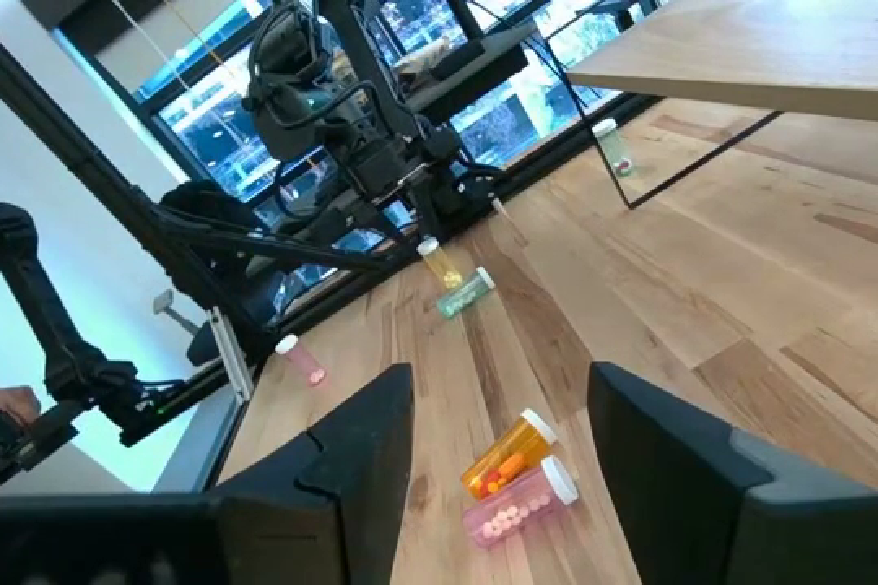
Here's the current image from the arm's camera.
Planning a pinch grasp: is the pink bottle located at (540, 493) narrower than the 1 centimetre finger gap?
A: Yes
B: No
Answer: B
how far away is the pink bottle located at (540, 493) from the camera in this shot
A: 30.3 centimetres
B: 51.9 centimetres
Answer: A
